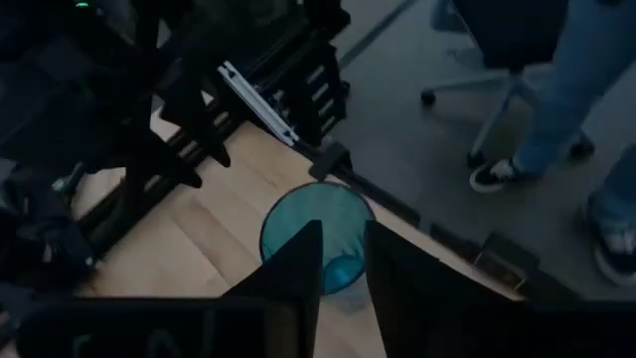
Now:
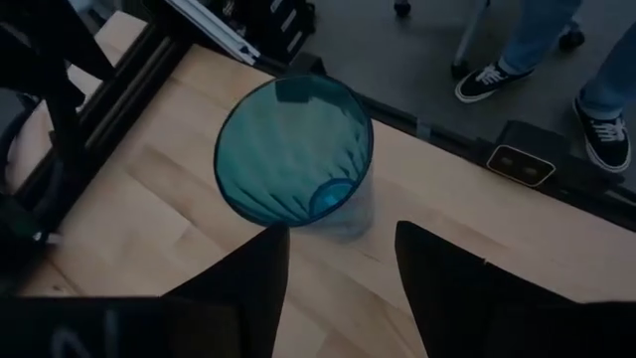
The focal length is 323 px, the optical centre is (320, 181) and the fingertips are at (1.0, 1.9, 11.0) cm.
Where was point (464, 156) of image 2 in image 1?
[458, 252]
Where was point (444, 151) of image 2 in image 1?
[441, 245]
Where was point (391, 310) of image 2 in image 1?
out of view
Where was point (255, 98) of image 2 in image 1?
[295, 195]
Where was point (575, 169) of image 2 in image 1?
[540, 283]
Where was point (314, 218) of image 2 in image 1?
[329, 291]
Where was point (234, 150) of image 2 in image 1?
[276, 229]
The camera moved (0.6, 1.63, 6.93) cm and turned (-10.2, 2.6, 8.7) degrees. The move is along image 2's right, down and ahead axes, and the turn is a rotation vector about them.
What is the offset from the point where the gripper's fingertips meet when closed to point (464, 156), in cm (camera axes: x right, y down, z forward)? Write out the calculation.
Match in image 1: (458, 252)
Lens distortion: small
With the camera's turn undone = (458, 252) rotated by (10.2, -2.6, -8.7) degrees = (443, 173)
Shift in x = 443 - 464 = -21 px
Pixels from centre = 443 - 320 = 123 px
Depth = (focal length * move right - pixels from centre * move ahead) / shift = (323 * 0.6 - 123 * 6.93) / (-21) = (193.8 - 852.39) / (-21) = -658.59 / (-21) = 31.4 cm
Right of the camera ≈ 14.1 cm
Down from the camera ≈ -2.5 cm
From the fingertips = (right, down, depth) - fingertips = (14.1, -2.5, 31.4) - (1.0, 1.9, 11.0) = (13.1, -4.4, 20.4) cm
Between the fingers? no
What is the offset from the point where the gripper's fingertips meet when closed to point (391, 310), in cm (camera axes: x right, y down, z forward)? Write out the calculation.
Match in image 1: out of view, so can't triangulate
Depth by eye ≈ 27.7 cm
Right of the camera = (x - centre x) * depth / focal length = (391 - 320) * 27.7 / 323 = 6.1 cm
Down from the camera = (y - centre y) * depth / focal length = (310 - 181) * 27.7 / 323 = 11.1 cm
From the fingertips = (right, down, depth) - fingertips = (6.1, 11.1, 27.7) - (1.0, 1.9, 11.0) = (5.1, 9.2, 16.7) cm
Between the fingers? no
